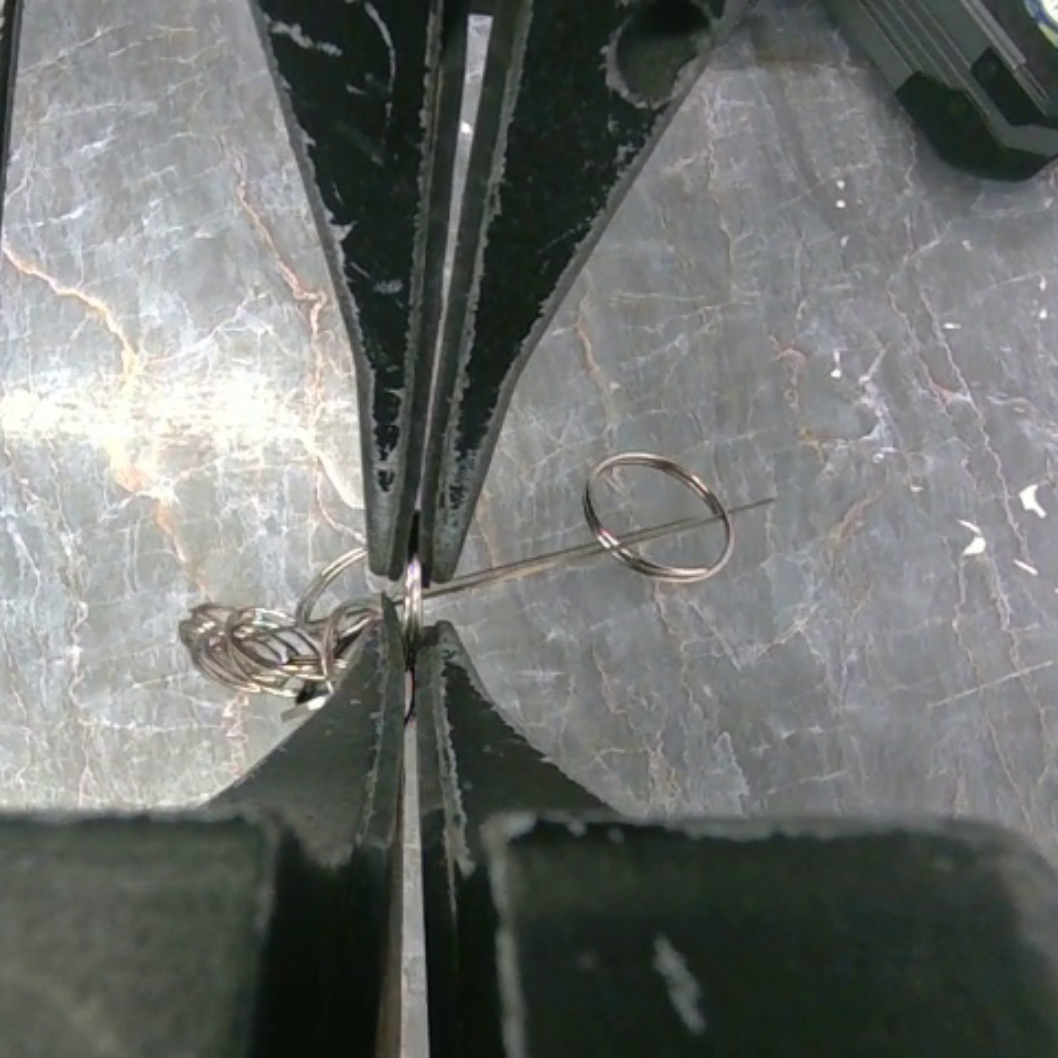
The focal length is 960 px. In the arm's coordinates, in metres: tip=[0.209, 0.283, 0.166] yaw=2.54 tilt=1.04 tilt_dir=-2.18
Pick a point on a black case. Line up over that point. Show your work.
Black case: pixel (1008, 100)
Where the gripper would land: (408, 661)
Error right in the picture ~ 0.177 m
Error up in the picture ~ 0.163 m
Picture right, in the arm's axes = (cos(yaw), sin(yaw)) = (cos(2.54), sin(2.54)) = (-0.824, 0.566)
Picture up, in the arm's axes = (-sin(yaw), cos(yaw)) = (-0.566, -0.824)
Move = error right * picture right + error up * picture up = 0.177 * (-0.824, 0.566) + 0.163 * (-0.566, -0.824) = (-0.238, -0.034) m
Goal = tip + move = (0.209, 0.283) + (-0.238, -0.034) = (-0.029, 0.249) m
Length of the move = sqrt((-0.238)**2 + (-0.034)**2) = 0.240 m
Lined up to begin with (within 0.02 m)? 0.240 >= 0.02, so no
